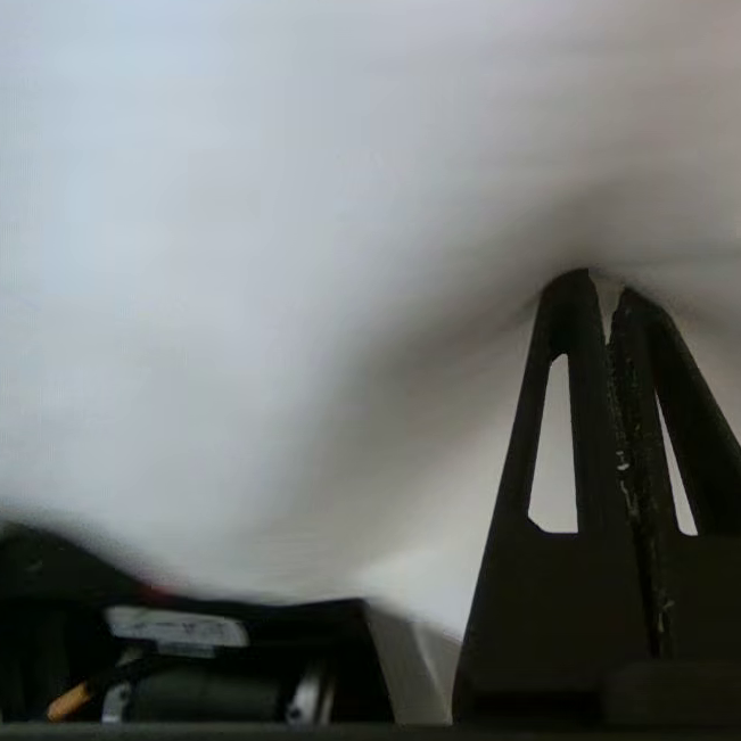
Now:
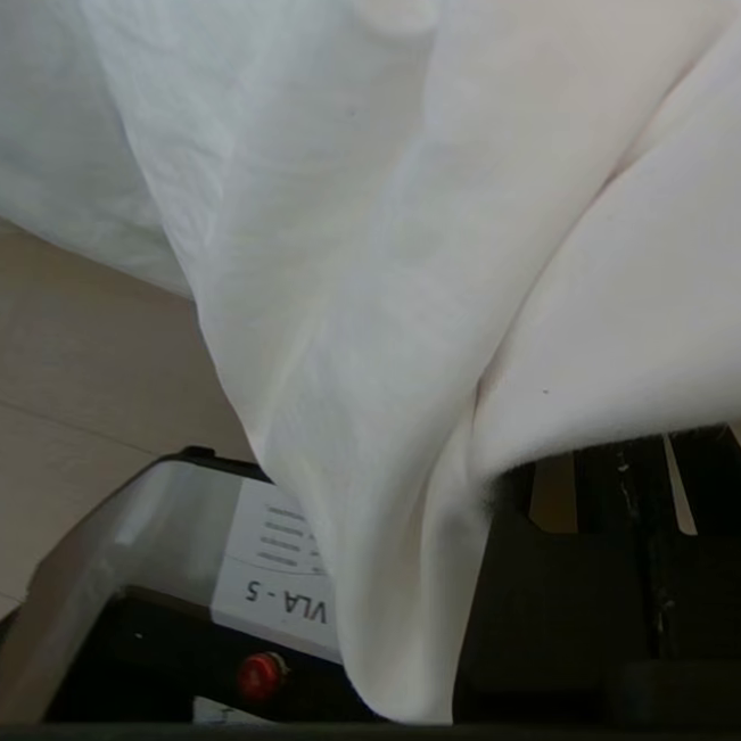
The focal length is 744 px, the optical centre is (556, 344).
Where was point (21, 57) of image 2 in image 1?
out of view
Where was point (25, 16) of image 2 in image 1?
out of view
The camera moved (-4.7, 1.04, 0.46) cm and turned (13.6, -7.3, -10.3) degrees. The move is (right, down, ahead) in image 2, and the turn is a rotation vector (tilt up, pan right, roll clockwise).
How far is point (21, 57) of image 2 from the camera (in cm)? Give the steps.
Match in image 1: out of view, so can't triangulate
Depth by eye ≈ 27.0 cm
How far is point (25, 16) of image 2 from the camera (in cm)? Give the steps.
Match in image 1: out of view, so can't triangulate
Depth by eye ≈ 25.2 cm
